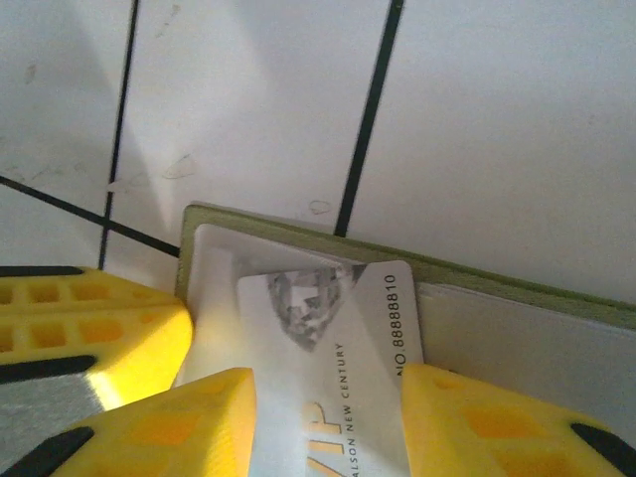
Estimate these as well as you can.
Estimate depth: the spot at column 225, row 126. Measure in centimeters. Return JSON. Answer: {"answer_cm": 12.8}
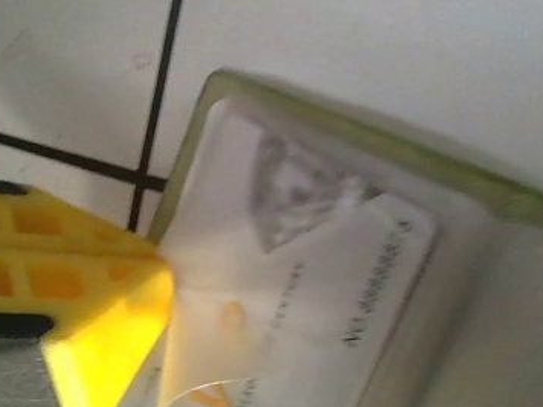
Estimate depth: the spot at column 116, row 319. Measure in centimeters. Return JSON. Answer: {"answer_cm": 11.7}
